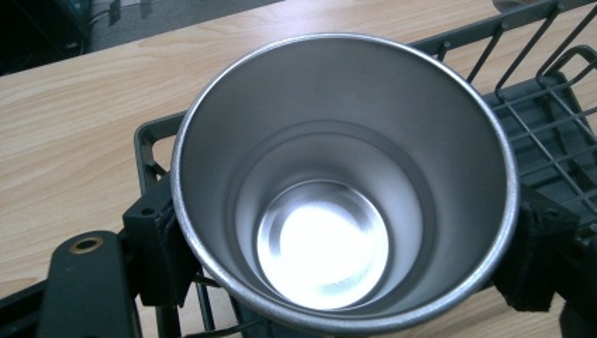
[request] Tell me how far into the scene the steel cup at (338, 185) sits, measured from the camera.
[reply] 132 mm
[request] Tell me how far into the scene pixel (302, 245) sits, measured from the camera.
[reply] 126 mm
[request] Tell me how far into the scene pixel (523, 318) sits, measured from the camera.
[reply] 166 mm
